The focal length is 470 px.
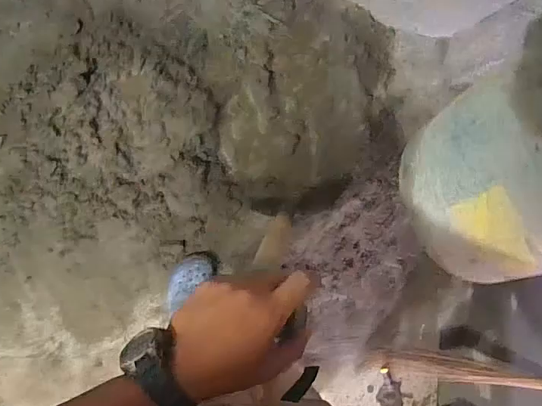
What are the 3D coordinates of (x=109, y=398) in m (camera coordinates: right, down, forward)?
(-0.138, 0.156, 0.345)

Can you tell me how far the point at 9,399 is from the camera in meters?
1.176

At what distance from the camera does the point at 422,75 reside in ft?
5.023

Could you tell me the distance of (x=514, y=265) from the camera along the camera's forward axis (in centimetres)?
50.2

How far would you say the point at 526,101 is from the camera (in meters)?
0.393

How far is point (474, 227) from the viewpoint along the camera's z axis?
51.1 cm

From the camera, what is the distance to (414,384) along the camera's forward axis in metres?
1.491

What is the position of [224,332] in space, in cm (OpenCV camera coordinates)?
(-3.8, 10.3, 36.4)

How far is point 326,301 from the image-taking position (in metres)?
1.439

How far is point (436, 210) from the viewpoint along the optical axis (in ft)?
1.810

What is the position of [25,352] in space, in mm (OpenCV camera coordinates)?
(-747, 412, 1200)

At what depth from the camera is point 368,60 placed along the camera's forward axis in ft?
4.577
